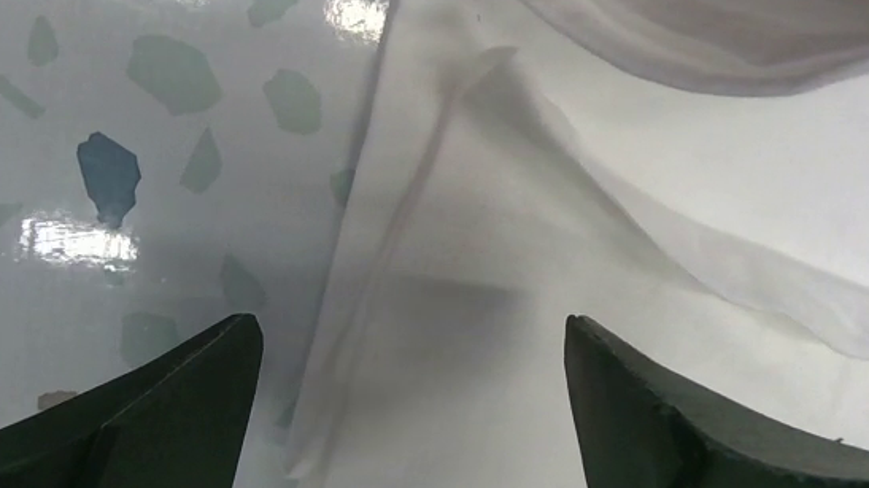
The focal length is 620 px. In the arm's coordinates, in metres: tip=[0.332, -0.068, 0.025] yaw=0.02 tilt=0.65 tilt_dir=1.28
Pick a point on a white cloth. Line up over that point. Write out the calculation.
White cloth: at (745, 232)
Where the gripper would land: (398, 306)
Gap right in the picture ≈ 0.106 m
Gap up in the picture ≈ 0.014 m
Picture right, in the arm's axes = (cos(yaw), sin(yaw)) = (cos(0.02), sin(0.02)) = (1.000, 0.020)
Picture up, in the arm's axes = (-sin(yaw), cos(yaw)) = (-0.020, 1.000)
Move = gap right × picture right + gap up × picture up = 0.106 × (1.000, 0.020) + 0.014 × (-0.020, 1.000) = (0.106, 0.016) m
Goal = tip + move = (0.332, -0.068) + (0.106, 0.016) = (0.438, -0.052) m
Length of the move = √(0.106² + 0.016²) = 0.107 m
Lined up before the move (within 0.02 m)? 0.107 ≥ 0.02, so no
